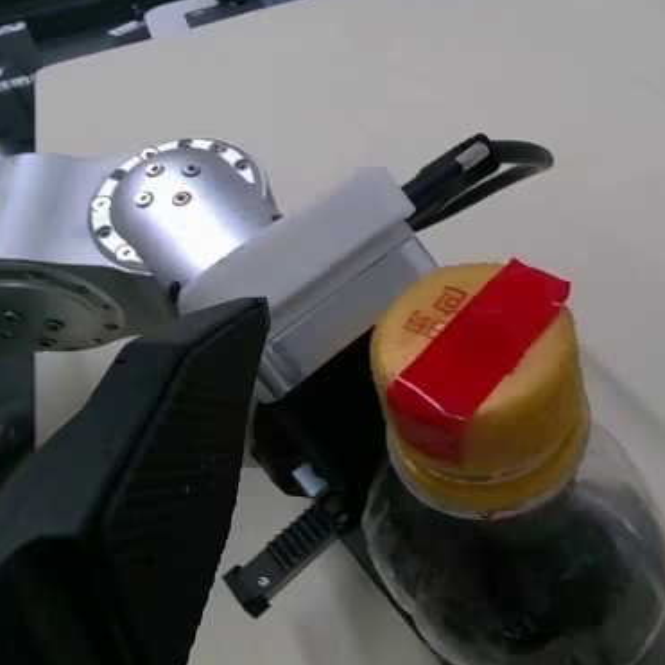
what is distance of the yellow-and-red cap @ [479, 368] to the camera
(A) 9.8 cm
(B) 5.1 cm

(A)

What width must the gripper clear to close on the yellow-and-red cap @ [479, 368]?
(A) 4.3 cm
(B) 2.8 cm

(B)

